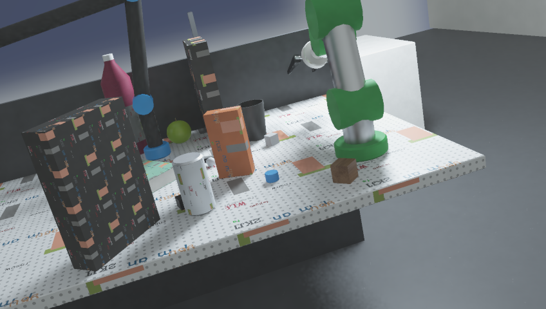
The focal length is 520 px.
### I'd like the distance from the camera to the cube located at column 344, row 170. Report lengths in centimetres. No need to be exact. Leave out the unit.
107

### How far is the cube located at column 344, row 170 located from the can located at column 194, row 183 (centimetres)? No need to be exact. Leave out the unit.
31

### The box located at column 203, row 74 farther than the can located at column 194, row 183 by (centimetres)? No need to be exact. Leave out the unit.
41

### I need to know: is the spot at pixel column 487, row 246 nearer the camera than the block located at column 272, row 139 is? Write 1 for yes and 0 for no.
0

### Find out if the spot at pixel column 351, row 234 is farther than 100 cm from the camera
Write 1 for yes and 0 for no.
1

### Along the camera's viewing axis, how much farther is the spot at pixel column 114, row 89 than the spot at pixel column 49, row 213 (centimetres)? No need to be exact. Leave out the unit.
24

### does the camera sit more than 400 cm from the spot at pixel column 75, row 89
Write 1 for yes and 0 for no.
0

